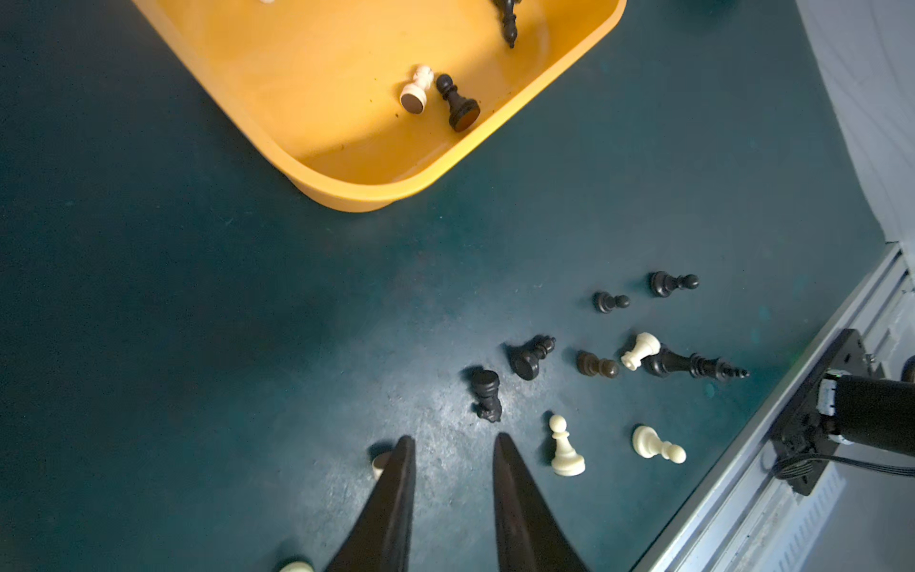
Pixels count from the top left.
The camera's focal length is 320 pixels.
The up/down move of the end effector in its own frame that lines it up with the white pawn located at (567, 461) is 0.103 m down.
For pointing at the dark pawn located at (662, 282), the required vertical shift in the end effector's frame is down.
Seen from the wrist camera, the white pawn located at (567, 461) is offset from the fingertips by 0.073 m right.
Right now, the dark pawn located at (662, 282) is 0.245 m from the gripper tips.
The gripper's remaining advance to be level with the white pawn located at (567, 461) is 0.072 m.
